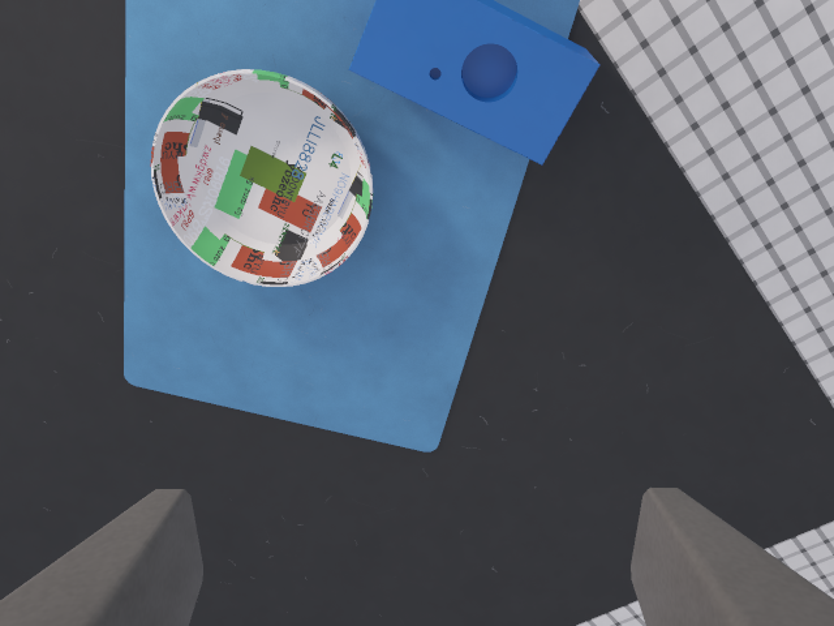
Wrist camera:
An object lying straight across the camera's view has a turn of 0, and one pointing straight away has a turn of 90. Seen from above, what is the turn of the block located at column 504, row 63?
25°
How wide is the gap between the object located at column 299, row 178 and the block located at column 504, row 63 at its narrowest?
0.028 m
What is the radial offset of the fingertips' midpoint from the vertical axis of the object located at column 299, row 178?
0.151 m
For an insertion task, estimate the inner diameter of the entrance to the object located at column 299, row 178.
0.145 m
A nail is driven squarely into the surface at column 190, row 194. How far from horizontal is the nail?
45°
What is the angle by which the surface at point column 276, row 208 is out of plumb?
90°
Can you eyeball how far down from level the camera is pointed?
60°
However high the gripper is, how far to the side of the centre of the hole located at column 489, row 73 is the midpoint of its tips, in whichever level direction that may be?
0.015 m
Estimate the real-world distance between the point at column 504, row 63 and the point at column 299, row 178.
0.166 m
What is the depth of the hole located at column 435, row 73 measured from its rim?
0.005 m
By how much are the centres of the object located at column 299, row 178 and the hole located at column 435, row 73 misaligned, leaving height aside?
0.139 m
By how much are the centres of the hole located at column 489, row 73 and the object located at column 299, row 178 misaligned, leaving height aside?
0.166 m
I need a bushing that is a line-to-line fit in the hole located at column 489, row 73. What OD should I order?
0.032 m
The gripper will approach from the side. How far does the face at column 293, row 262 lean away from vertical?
37°
